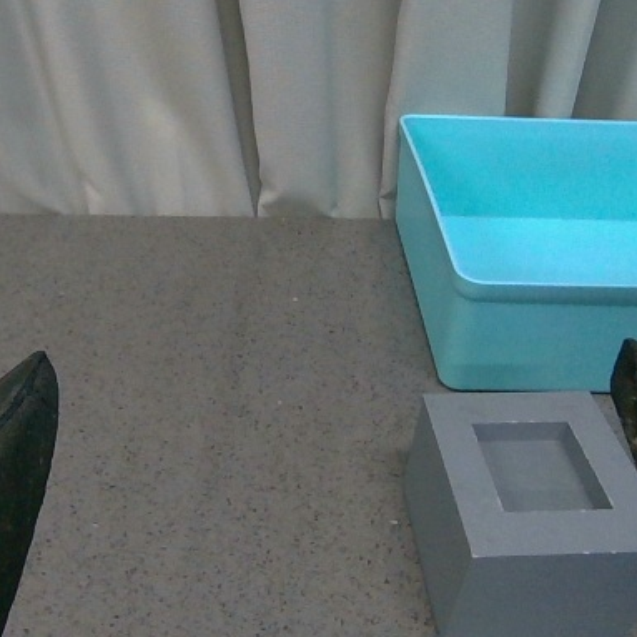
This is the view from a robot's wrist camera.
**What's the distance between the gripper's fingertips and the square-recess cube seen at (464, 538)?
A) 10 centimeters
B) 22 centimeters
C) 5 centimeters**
B

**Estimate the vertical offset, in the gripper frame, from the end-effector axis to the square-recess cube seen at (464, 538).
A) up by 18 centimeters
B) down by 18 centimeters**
B

